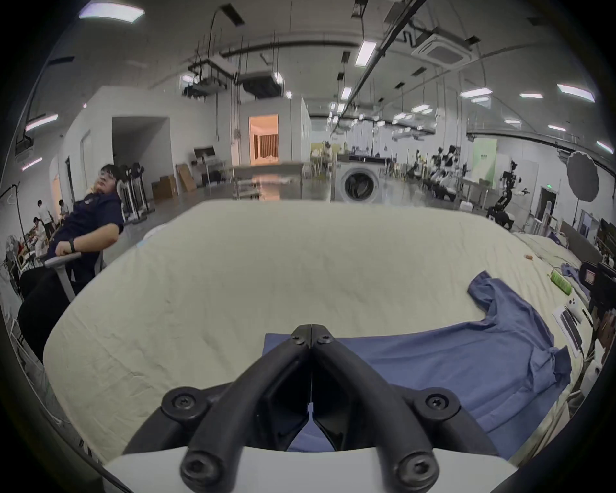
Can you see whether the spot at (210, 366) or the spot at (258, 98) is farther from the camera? spot at (258, 98)
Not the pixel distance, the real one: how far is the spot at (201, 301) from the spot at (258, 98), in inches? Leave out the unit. 297
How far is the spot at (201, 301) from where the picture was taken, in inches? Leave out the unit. 13
